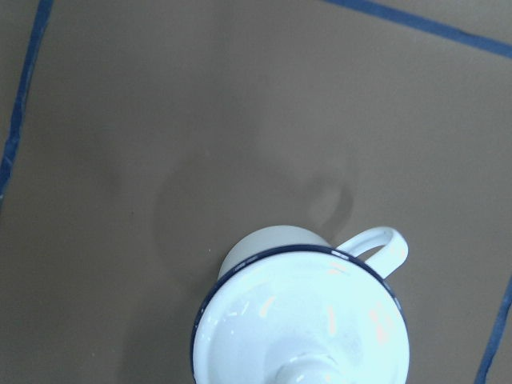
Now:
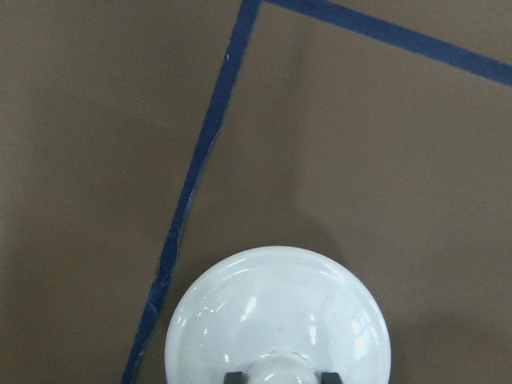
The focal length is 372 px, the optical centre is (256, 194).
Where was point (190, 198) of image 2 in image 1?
[29, 73]
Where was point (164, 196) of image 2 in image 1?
[10, 73]
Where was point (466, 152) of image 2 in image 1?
[224, 26]
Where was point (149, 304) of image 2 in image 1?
[5, 158]
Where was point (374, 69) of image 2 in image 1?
out of view
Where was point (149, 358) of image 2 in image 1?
[8, 201]
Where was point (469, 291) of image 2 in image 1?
[240, 129]
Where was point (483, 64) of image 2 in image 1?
out of view
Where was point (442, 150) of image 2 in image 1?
[207, 26]
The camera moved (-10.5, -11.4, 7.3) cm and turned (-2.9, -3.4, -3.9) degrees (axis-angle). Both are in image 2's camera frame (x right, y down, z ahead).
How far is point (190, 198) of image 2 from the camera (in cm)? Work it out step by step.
Match in image 1: (29, 73)
Lens distortion: small
With the camera's turn undone = (29, 73) rotated by (2.9, 3.4, 3.9) degrees = (64, 42)
Parallax in y = 42 − 198 = -156 px
Pixels from centre = 42 − 194 = -152 px
Depth = (focal length × move down − pixels from centre × move ahead) ÷ parallax = (372 × (-11.4) − (-152) × 7.3) ÷ (-156) = (-4240.8 − (-1109.6)) ÷ (-156) = -3131.2 ÷ (-156) = 20.1 cm
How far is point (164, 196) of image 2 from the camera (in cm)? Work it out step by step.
Match in image 1: (10, 73)
Lens distortion: small
With the camera's turn undone = (10, 73) rotated by (2.9, 3.4, 3.9) degrees = (45, 41)
Parallax in y = 41 − 196 = -155 px
Pixels from centre = 41 − 194 = -153 px
Depth = (focal length × move down − pixels from centre × move ahead) ÷ parallax = (372 × (-11.4) − (-153) × 7.3) ÷ (-155) = (-4240.8 − (-1116.9)) ÷ (-155) = -3123.9 ÷ (-155) = 20.2 cm
